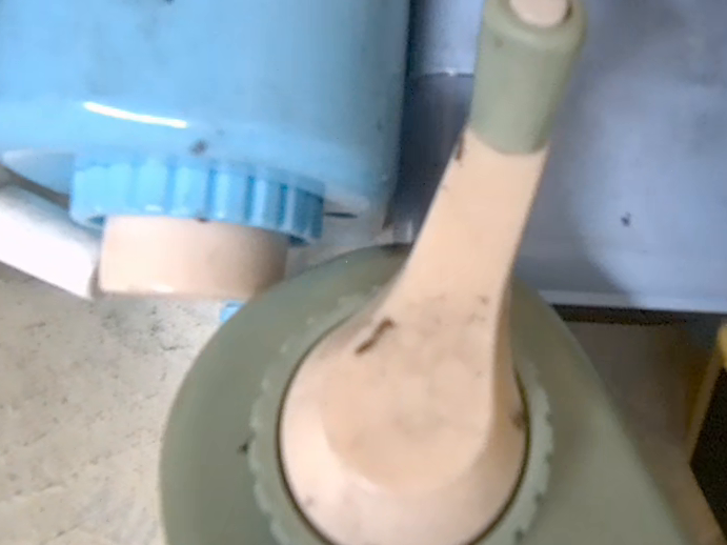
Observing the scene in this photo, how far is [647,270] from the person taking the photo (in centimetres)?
10.5

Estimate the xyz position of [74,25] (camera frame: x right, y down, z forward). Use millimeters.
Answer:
(-33, -27, 89)

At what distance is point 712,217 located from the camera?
0.10 m

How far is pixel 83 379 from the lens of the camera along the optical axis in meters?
0.15

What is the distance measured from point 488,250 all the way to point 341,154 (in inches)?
1.19

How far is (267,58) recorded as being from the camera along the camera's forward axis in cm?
9.1

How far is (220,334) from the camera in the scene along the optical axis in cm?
9.1

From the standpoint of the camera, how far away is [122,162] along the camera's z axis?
9.4 cm

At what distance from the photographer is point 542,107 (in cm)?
7.3

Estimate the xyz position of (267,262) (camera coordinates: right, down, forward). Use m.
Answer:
(-0.012, -0.001, 0.103)

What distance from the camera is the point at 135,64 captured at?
0.09 m

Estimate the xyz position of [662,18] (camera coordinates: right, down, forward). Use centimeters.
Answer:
(4.9, -3.9, 10.8)

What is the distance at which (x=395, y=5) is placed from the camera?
0.10m
